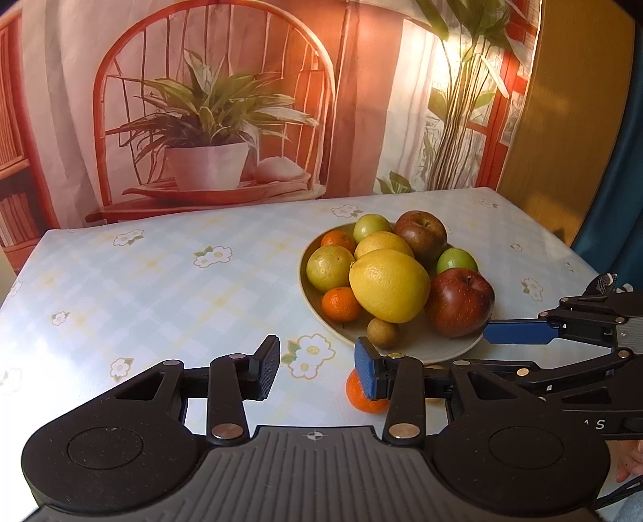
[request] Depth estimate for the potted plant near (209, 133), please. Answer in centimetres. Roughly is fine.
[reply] Its depth is about 42 centimetres.
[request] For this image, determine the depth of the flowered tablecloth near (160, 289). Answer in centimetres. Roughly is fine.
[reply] Maybe 28 centimetres.
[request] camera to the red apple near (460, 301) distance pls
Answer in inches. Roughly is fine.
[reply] Looks like 9 inches.
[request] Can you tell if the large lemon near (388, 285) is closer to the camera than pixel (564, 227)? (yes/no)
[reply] Yes
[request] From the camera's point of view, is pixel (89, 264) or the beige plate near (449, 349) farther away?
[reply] The more distant is pixel (89, 264).
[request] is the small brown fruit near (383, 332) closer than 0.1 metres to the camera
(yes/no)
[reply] No
